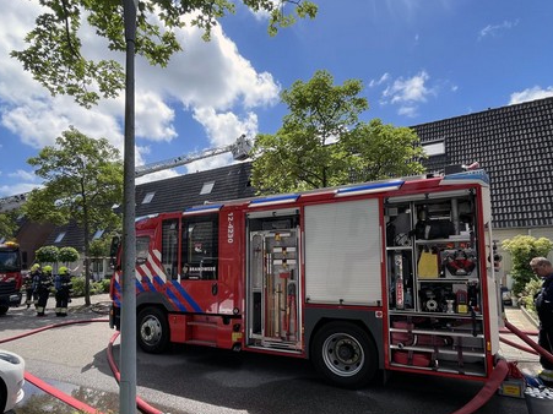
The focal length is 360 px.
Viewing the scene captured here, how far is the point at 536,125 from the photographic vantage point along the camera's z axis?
16.2 m

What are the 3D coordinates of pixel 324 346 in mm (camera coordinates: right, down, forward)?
(669, 1970, 4863)

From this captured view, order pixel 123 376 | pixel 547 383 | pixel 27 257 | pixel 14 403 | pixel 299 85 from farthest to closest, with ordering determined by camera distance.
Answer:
pixel 27 257 > pixel 299 85 > pixel 547 383 > pixel 14 403 > pixel 123 376

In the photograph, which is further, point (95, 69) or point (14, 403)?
point (95, 69)

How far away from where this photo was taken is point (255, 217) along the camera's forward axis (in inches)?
227

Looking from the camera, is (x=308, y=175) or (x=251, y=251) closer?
(x=251, y=251)

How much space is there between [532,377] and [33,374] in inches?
284

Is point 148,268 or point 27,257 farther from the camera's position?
point 27,257

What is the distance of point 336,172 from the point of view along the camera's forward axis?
10142 millimetres

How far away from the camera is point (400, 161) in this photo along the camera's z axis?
388 inches

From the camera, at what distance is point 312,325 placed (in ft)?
16.1

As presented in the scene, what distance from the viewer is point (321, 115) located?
10.3m

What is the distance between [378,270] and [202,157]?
85.9ft

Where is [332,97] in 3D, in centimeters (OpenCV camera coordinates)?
(151, -292, 1013)

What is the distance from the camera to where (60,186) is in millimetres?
13833

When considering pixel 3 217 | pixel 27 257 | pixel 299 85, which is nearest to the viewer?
pixel 299 85

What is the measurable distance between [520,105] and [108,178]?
60.2ft

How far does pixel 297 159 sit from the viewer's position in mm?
10101

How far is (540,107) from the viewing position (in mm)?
16799

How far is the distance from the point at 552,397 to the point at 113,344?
7276 mm

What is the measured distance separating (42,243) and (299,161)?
35.3m

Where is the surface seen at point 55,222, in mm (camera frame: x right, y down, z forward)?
(-8972, 658, 14171)

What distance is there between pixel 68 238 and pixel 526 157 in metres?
30.9
